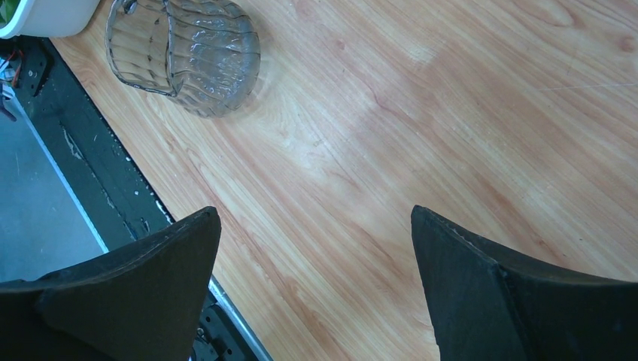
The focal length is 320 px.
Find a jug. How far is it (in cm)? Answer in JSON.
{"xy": [182, 43], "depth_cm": 23.7}
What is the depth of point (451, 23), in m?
0.229
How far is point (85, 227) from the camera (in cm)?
44.3
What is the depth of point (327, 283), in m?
0.287
